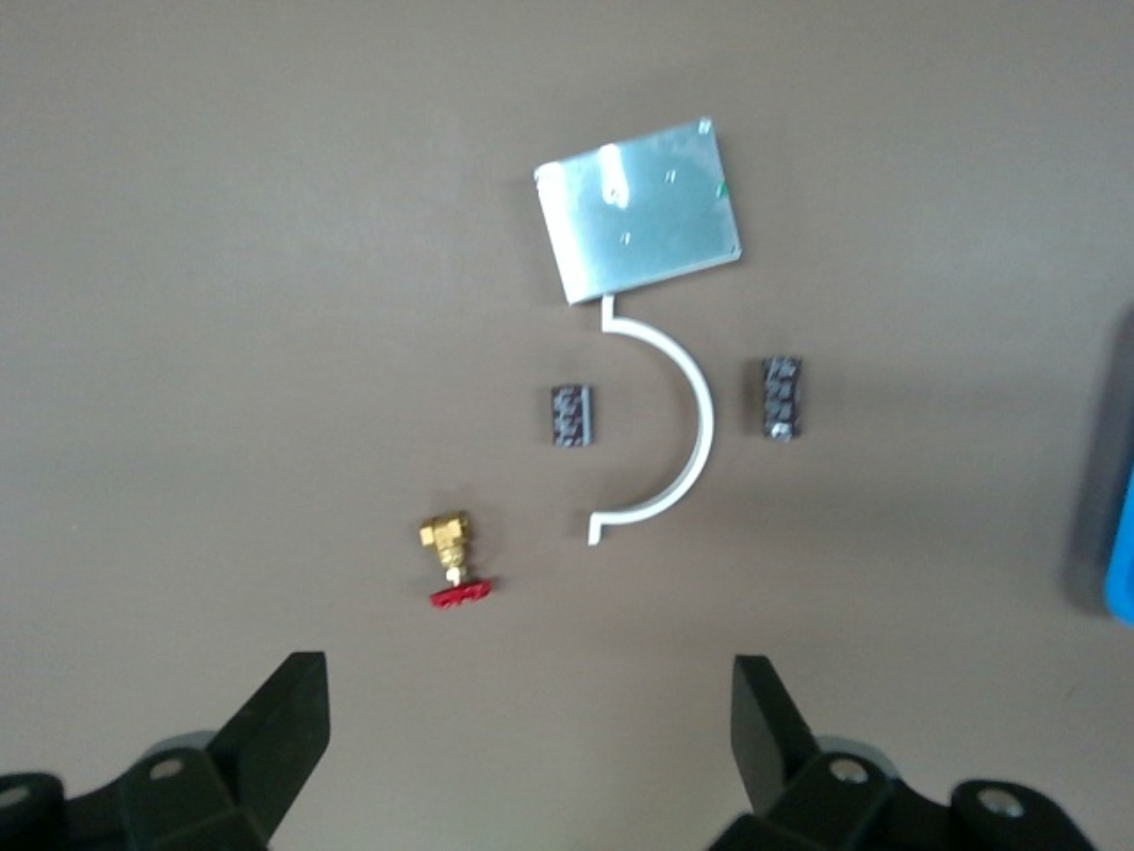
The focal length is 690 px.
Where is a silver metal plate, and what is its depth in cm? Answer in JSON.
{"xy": [640, 208], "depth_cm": 49.3}
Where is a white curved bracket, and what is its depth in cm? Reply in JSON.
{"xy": [624, 327], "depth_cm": 52.5}
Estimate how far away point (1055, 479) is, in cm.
55.0
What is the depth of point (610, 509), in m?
0.58
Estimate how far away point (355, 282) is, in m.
0.56
